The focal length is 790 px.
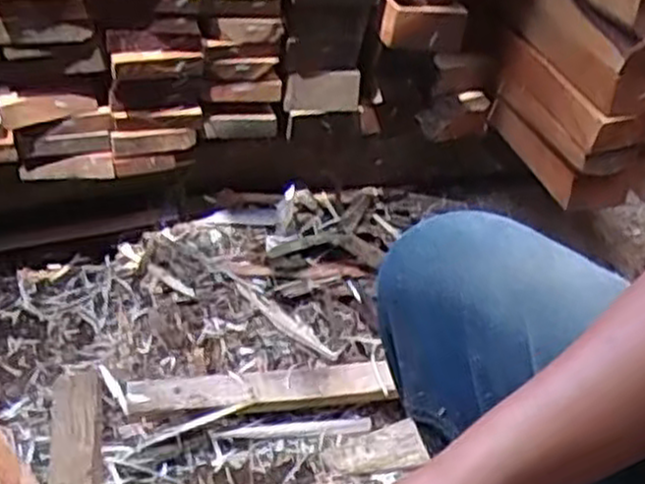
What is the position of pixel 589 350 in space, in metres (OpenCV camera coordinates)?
(0.133, 0.054, 0.382)

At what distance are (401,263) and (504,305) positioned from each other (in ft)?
0.249

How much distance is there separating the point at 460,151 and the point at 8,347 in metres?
0.824

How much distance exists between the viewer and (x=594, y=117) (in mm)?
1143

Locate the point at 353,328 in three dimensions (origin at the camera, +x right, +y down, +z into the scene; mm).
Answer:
(51, 138, 1268)

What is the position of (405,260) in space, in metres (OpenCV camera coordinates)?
(0.055, 0.012, 0.513)

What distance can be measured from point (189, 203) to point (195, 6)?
1.222 feet

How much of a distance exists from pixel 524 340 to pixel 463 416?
0.060 metres

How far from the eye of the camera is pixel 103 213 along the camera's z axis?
1.284 metres

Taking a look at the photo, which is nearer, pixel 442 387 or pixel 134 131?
pixel 442 387

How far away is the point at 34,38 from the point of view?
1034 mm

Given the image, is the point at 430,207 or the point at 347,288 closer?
the point at 347,288

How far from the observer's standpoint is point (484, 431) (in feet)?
1.221

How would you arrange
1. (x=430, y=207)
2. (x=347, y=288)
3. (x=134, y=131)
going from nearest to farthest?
(x=134, y=131)
(x=347, y=288)
(x=430, y=207)

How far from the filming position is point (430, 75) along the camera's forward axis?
4.257ft

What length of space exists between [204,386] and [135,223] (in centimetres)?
33.2

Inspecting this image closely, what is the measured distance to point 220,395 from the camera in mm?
1126

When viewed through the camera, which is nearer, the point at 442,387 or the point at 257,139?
the point at 442,387

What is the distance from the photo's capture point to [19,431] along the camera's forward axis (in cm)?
109.8

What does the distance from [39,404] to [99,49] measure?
0.490 metres

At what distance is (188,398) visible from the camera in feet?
3.674

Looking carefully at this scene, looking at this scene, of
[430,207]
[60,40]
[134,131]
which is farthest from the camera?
[430,207]

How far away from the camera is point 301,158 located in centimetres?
133.7
